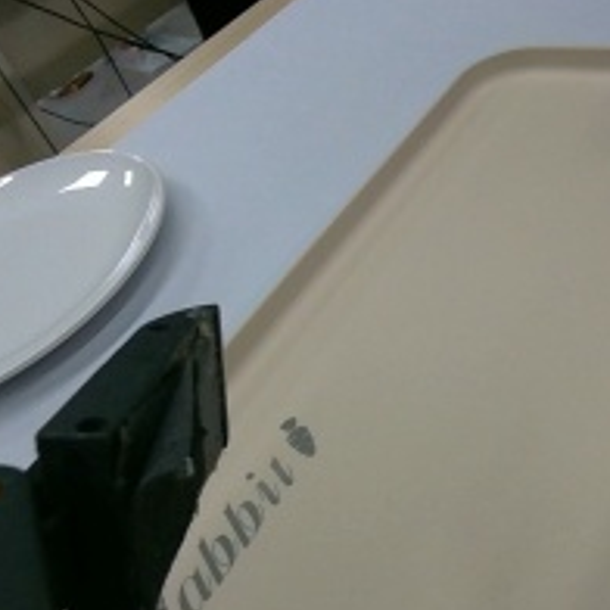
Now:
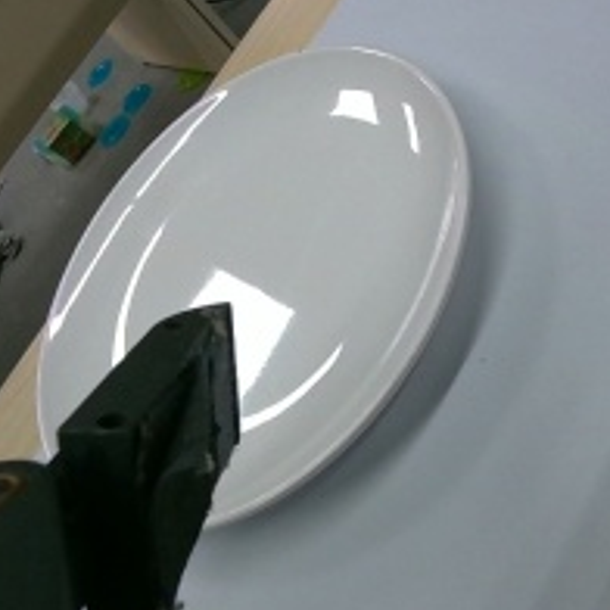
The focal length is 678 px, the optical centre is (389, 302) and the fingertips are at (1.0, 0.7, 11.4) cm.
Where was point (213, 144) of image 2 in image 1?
out of view
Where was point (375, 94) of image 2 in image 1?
[110, 171]
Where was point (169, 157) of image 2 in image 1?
out of view
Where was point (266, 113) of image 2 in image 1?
[30, 195]
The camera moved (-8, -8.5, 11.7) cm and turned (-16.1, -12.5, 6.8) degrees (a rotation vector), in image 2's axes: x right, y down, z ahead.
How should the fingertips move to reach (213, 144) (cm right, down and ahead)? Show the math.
Match in image 1: out of view, so can't triangulate
Depth ≈ 29.9 cm
Right of the camera = (x - centre x) * depth / focal length = (213 - 389) * 29.9 / 678 = -7.8 cm
Down from the camera = (y - centre y) * depth / focal length = (144 - 302) * 29.9 / 678 = -7.0 cm
Offset = (right, down, depth) - fingertips = (-7.8, -7.0, 29.9) - (1.0, 0.7, 11.4) = (-8.8, -7.7, 18.5) cm
Between the fingers? no
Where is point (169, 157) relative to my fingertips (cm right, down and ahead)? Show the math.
Match in image 1: out of view, so can't triangulate
Depth ≈ 30.4 cm
Right of the camera = (x - centre x) * depth / focal length = (169 - 389) * 30.4 / 678 = -9.9 cm
Down from the camera = (y - centre y) * depth / focal length = (157 - 302) * 30.4 / 678 = -6.5 cm
Offset = (right, down, depth) - fingertips = (-9.9, -6.5, 30.4) - (1.0, 0.7, 11.4) = (-10.9, -7.2, 19.0) cm
Between the fingers? no
